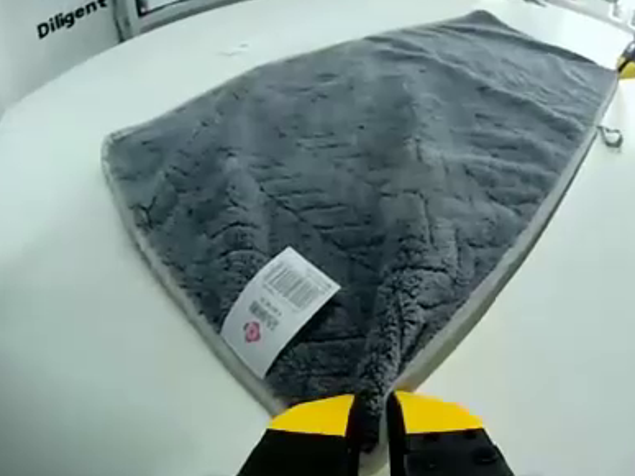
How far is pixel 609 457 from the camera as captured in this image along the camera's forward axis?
0.274 feet

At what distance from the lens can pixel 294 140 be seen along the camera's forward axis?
23.8 centimetres

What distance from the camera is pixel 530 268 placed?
15.6cm

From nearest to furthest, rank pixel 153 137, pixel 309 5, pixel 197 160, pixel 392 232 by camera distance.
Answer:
pixel 392 232
pixel 197 160
pixel 153 137
pixel 309 5

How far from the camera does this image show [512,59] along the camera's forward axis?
1.205 feet

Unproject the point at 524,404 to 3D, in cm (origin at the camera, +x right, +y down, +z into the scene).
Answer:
(8.1, 6.8, 11.1)

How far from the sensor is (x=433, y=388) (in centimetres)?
12.3

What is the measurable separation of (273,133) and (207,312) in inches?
5.69

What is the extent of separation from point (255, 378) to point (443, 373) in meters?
0.08

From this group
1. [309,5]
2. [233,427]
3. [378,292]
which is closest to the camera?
[233,427]

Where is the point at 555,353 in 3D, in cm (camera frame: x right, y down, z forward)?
(10.4, 5.3, 12.3)

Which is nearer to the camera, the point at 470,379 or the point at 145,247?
the point at 470,379

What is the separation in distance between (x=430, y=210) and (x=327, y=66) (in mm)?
236

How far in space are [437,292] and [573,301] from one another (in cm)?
7.6

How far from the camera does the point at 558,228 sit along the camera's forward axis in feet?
0.57

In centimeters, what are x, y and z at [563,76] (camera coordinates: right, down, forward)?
(32.2, -22.5, 34.6)

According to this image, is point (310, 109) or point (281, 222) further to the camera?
point (310, 109)

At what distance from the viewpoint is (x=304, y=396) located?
123mm

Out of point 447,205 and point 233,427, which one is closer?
point 233,427

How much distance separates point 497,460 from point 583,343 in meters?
0.10

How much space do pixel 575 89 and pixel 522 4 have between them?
3.579ft

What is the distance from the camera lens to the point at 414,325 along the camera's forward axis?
5.24 inches

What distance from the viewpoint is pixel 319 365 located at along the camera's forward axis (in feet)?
0.43
